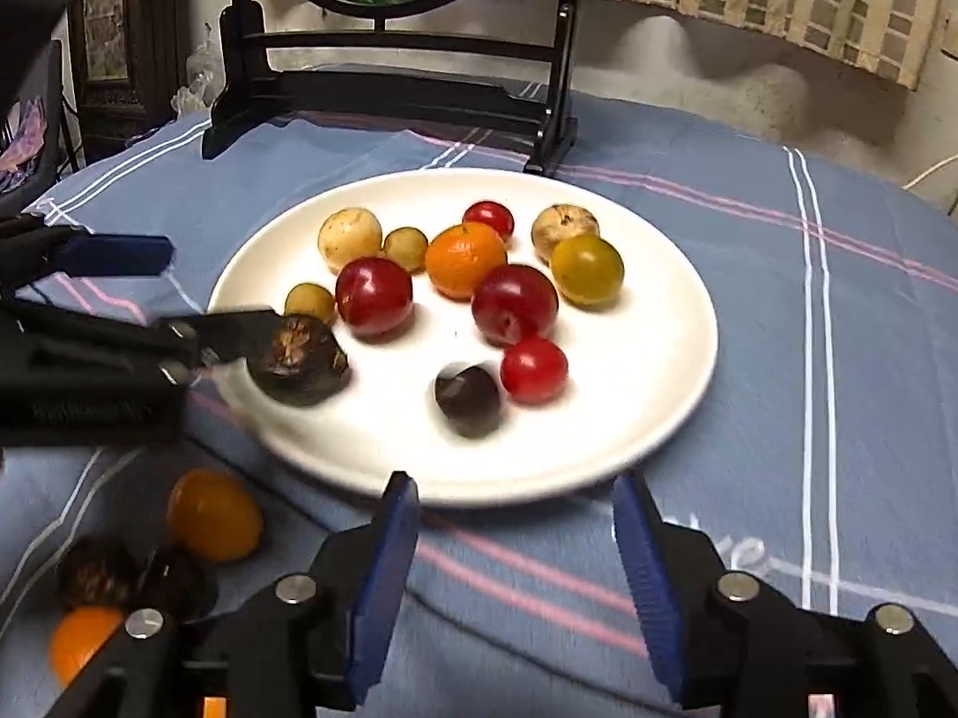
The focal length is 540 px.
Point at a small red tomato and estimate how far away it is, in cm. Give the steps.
Location: (534, 370)
Edges: (518, 342), (551, 402)
Span in pixels = sqrt((551 - 518)^2 + (402 - 342)^2) = 68 px
Real span ≈ 3.0 cm
Distance = focal length * real span / span in pixels = 540 * 3.0 / 68 = 23.8 cm
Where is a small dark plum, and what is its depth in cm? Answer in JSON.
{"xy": [468, 396], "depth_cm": 21.7}
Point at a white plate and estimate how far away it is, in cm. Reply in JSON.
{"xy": [669, 320], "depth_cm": 27.3}
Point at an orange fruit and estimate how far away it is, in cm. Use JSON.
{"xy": [215, 514], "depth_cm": 16.7}
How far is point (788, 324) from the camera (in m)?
0.292
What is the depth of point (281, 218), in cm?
29.8
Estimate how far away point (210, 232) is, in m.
0.338
